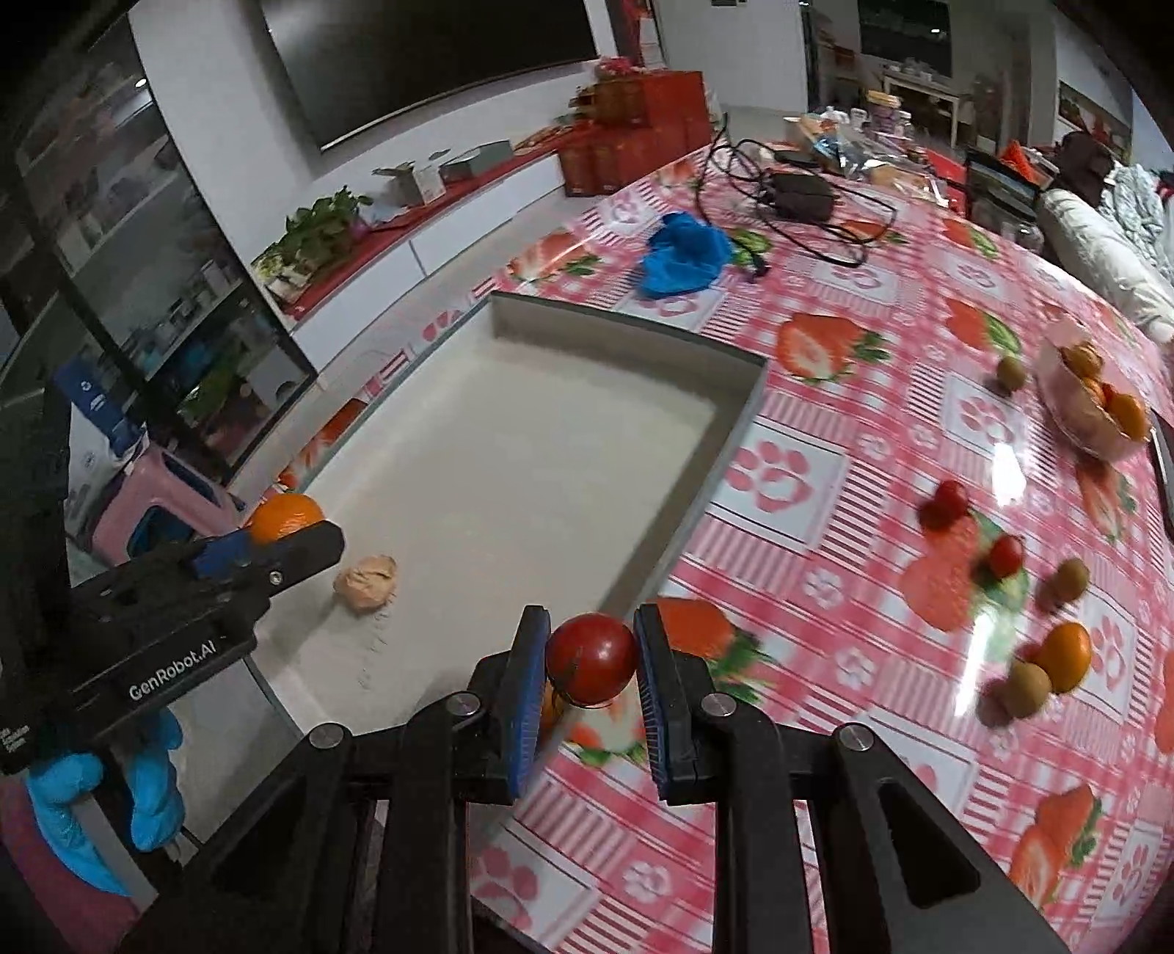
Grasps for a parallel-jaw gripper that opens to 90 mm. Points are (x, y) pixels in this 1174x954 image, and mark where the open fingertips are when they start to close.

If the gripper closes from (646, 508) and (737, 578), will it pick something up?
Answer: Yes

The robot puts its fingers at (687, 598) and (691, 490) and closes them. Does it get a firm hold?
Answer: No

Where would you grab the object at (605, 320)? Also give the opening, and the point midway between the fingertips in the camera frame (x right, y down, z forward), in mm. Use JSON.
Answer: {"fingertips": [[715, 423], [787, 426]], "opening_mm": 40, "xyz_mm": [85, -40, 228]}

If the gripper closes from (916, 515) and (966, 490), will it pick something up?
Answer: Yes

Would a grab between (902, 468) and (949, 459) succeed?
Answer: No

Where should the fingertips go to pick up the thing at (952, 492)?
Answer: [[911, 467], [979, 547]]

